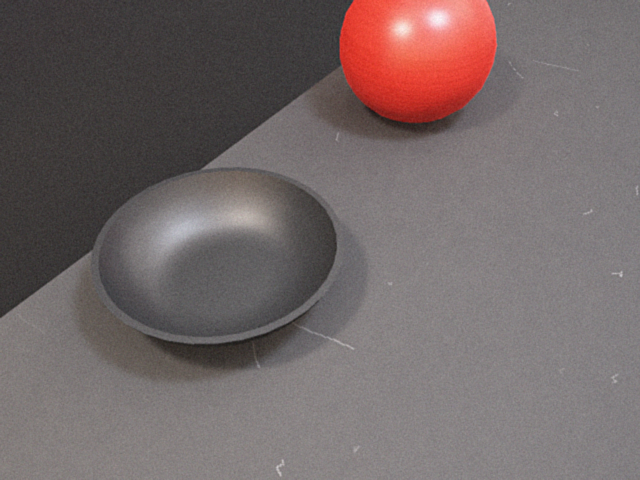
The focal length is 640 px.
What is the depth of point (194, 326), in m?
0.257
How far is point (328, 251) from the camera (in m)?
0.267
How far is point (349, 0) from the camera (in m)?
0.670
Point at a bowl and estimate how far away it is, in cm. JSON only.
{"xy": [217, 256], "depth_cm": 28.6}
